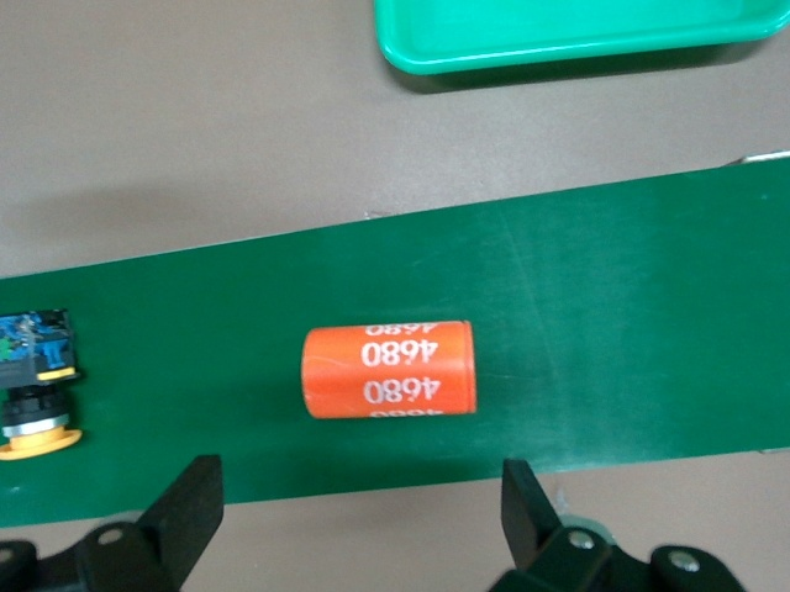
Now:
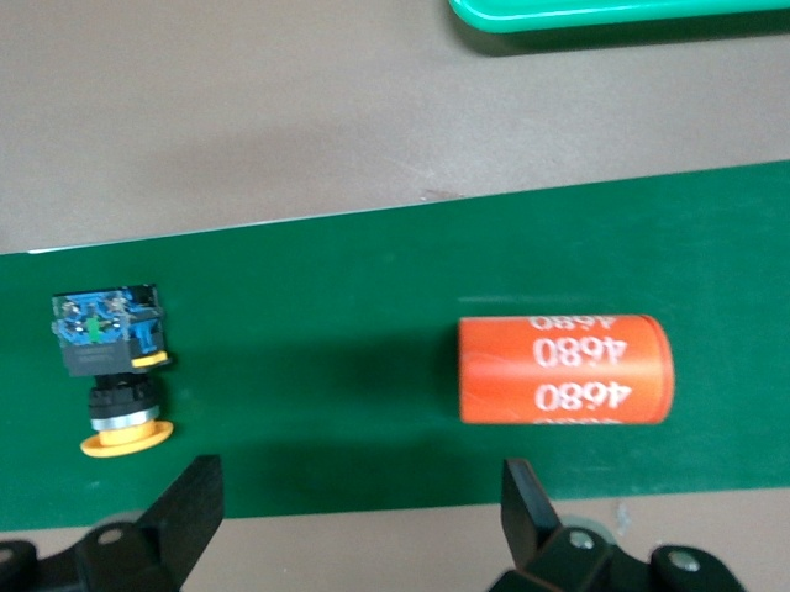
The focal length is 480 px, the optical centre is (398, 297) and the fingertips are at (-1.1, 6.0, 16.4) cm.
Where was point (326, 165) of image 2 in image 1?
[282, 193]
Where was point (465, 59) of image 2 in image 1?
[401, 97]
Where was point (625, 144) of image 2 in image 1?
[543, 166]
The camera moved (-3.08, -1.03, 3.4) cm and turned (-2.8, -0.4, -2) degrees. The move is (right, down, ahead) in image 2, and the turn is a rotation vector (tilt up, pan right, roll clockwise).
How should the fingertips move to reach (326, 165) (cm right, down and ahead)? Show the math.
Match in image 1: (282, 193)
Lens distortion: small
Corrected for the turn = (282, 193) rotated by (2.8, 0.4, 2) degrees = (288, 164)
Parallax in x = 288 - 326 = -38 px
Pixels from centre = 288 - 398 = -110 px
Depth = (focal length · move right - pixels from centre · move ahead) / parallax = (480 · (-3.08) - (-110) · 3.4) / (-38) = (-1478.4 - (-374)) / (-38) = -1104.4 / (-38) = 29.1 cm
Right of the camera = (x - centre x) · depth / focal length = (326 - 398) · 29.1 / 480 = -4.4 cm
Down from the camera = (y - centre y) · depth / focal length = (165 - 297) · 29.1 / 480 = -8.0 cm
From the fingertips = (right, down, depth) - fingertips = (-4.4, -8.0, 29.1) - (-1.1, 6.0, 16.4) = (-3.3, -14.0, 12.7) cm
Between the fingers? no
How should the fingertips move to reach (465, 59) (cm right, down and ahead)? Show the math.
Match in image 1: (401, 97)
Lens distortion: small
Corrected for the turn = (401, 97) rotated by (2.8, 0.4, 2) degrees = (412, 69)
Parallax in x = 412 - 465 = -53 px
Pixels from centre = 412 - 398 = 14 px
Depth = (focal length · move right - pixels from centre · move ahead) / parallax = (480 · (-3.08) - 14 · 3.4) / (-53) = (-1478.4 - 47.6) / (-53) = -1526 / (-53) = 28.8 cm
Right of the camera ≈ 4.1 cm
Down from the camera ≈ -14.4 cm
From the fingertips = (right, down, depth) - fingertips = (4.1, -14.4, 28.8) - (-1.1, 6.0, 16.4) = (5.2, -20.4, 12.4) cm
Between the fingers? no
